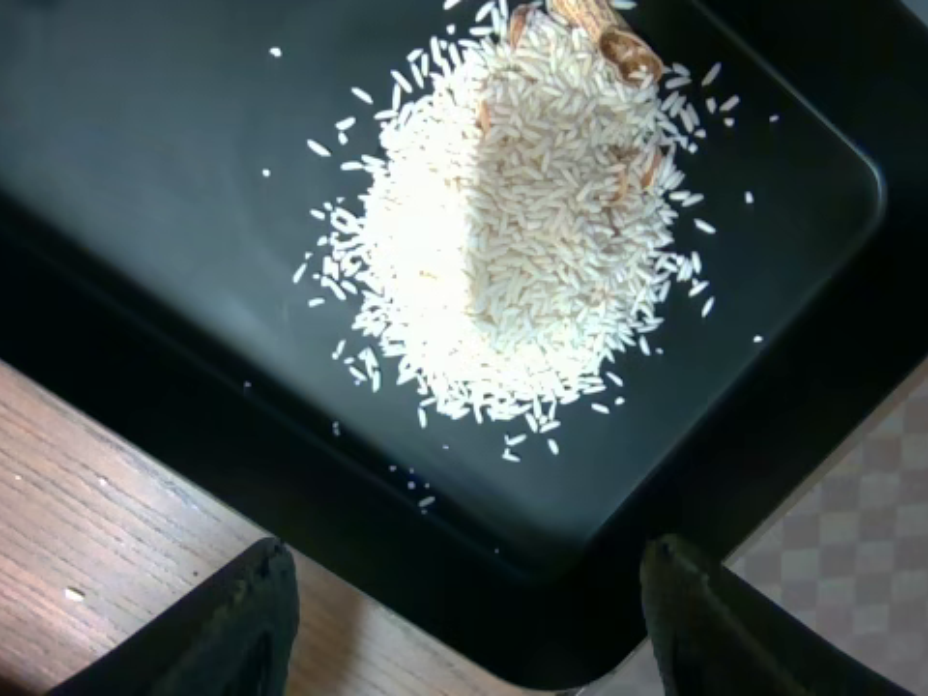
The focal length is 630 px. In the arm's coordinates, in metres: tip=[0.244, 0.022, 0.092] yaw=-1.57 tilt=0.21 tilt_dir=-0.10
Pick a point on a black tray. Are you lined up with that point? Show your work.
Black tray: at (87, 118)
Where the gripper would land: (455, 379)
Gap right in the picture ≈ -0.104 m
Gap up in the picture ≈ 0.075 m
Picture right, in the arm's axes = (cos(yaw), sin(yaw)) = (cos(-1.57), sin(-1.57)) = (0.001, -1.000)
Picture up, in the arm's axes = (-sin(yaw), cos(yaw)) = (1.000, 0.001)
Move = gap right × picture right + gap up × picture up = -0.104 × (0.001, -1.000) + 0.075 × (1.000, 0.001) = (0.075, 0.104) m
Goal = tip + move = (0.244, 0.022) + (0.075, 0.104) = (0.319, 0.126) m
Distance to move = √(0.075² + 0.104²) = 0.128 m
Lined up (within 0.02 m)? 0.128 ≥ 0.02, so no
